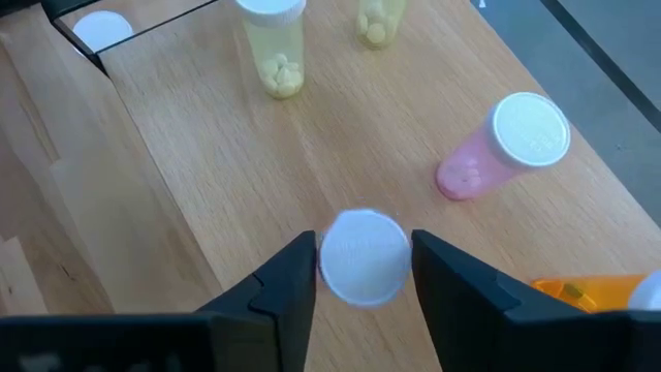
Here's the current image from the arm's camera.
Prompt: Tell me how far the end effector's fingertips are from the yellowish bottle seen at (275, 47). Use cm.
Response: The yellowish bottle seen at (275, 47) is 8.9 centimeters away.

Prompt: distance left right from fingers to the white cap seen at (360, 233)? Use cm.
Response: 0.4 centimeters to the left or so.

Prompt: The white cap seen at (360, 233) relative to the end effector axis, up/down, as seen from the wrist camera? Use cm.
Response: Shift 0.8 centimeters up to line up.

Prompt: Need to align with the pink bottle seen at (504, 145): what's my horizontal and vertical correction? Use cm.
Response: Move 4.2 centimeters to the right and 3.1 centimeters up to align with the pink bottle seen at (504, 145).

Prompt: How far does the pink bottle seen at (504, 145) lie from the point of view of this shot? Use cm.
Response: About 10.7 centimeters.

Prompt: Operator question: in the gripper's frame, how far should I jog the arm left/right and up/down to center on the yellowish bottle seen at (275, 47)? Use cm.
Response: In the tool frame, pointing the fingers straight at the yellowish bottle seen at (275, 47) calls for a shift of 3.6 centimeters to the left and 6.1 centimeters up.

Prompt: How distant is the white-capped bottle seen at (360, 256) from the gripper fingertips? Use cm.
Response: About 1.2 centimeters from the white-capped bottle seen at (360, 256).

